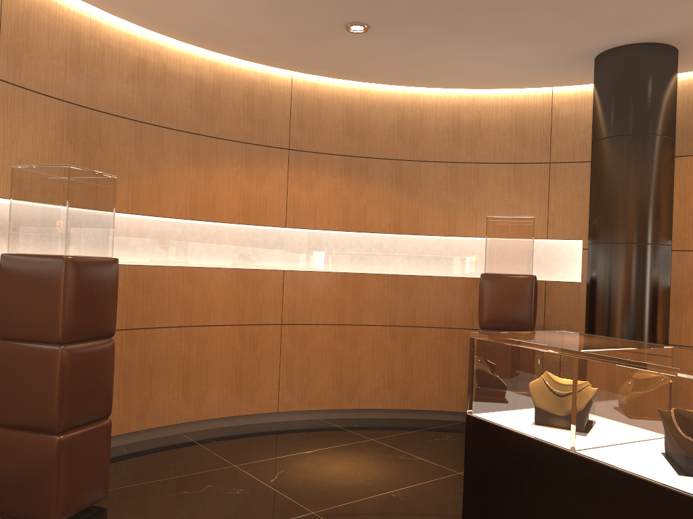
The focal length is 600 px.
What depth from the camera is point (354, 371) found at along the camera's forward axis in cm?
592

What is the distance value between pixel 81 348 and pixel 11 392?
427mm

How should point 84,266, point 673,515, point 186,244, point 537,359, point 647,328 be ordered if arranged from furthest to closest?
1. point 186,244
2. point 647,328
3. point 84,266
4. point 537,359
5. point 673,515

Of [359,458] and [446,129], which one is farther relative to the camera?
[446,129]

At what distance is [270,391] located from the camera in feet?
18.5

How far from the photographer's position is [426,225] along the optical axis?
6.02m

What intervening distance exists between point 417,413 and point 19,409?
3.80 metres

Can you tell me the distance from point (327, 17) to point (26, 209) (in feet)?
7.99

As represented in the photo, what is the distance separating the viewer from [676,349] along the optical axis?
2.38m

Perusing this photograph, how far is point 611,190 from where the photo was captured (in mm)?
4678

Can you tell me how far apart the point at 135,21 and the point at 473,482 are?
403 cm

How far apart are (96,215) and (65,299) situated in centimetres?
54

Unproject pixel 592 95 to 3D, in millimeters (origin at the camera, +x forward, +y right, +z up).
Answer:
(5708, 2340, 1561)

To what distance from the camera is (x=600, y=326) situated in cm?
471

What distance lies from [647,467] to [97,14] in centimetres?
455

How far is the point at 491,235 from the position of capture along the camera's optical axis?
5.20 metres

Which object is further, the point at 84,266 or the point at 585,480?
the point at 84,266

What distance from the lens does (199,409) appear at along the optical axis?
5247 millimetres

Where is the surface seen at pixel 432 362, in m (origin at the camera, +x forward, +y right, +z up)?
(6.00, 0.86, -1.03)

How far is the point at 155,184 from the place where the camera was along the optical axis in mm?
4923

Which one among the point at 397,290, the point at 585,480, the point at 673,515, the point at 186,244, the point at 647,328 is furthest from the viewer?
the point at 397,290

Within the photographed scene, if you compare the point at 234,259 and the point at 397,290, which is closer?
the point at 234,259

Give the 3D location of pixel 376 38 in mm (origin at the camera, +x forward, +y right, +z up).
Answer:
(4731, 237, 1742)
